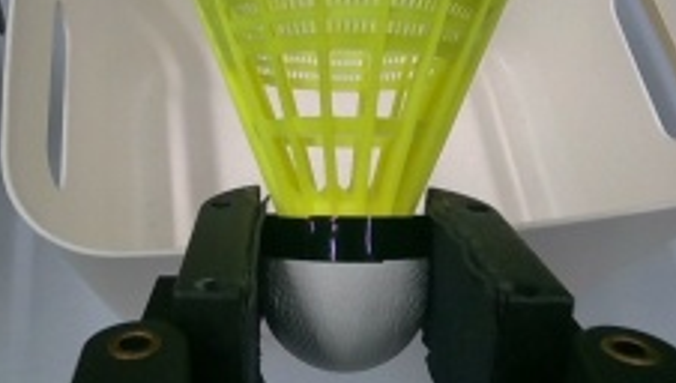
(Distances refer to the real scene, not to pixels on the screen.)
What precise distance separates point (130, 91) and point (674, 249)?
1.002ft

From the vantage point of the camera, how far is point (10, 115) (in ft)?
0.617

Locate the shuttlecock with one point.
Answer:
(348, 58)

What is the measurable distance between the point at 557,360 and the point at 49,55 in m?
0.217

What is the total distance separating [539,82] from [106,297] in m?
0.261

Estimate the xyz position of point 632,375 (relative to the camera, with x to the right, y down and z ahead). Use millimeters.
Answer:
(29, 18, 67)

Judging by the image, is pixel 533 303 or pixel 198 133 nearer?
pixel 533 303

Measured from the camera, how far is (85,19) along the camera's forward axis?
0.278 metres

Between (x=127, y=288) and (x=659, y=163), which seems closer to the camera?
(x=127, y=288)

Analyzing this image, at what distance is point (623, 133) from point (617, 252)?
0.078 m

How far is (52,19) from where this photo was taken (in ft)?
0.787

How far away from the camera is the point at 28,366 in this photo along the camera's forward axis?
0.295 metres

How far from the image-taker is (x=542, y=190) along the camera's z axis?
1.188ft

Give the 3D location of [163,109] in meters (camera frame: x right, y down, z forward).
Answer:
(-0.097, -0.046, 0.353)

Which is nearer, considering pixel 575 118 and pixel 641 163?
pixel 641 163

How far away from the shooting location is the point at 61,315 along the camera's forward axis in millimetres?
307

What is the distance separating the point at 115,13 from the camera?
1.006 feet

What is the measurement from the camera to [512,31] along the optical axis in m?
0.380
